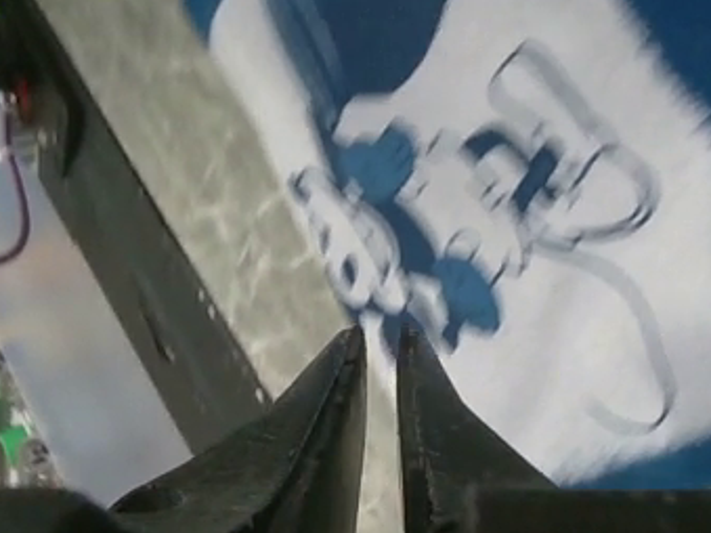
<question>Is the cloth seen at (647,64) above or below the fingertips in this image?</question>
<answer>Above</answer>
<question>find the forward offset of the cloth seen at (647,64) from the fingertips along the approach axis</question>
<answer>About 6.5 cm</answer>
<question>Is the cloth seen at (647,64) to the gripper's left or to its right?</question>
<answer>Right</answer>
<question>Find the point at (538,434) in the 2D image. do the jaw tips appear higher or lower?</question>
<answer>Higher</answer>
